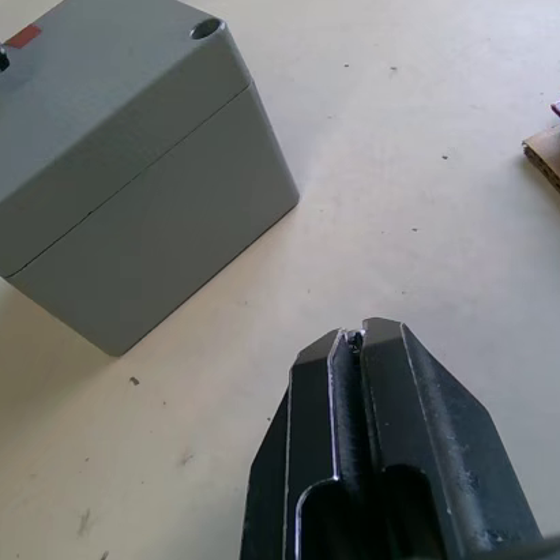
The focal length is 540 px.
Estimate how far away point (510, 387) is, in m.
0.116
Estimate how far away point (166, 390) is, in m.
0.144
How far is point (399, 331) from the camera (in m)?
0.092
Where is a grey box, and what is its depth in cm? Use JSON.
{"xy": [112, 168], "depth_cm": 12.1}
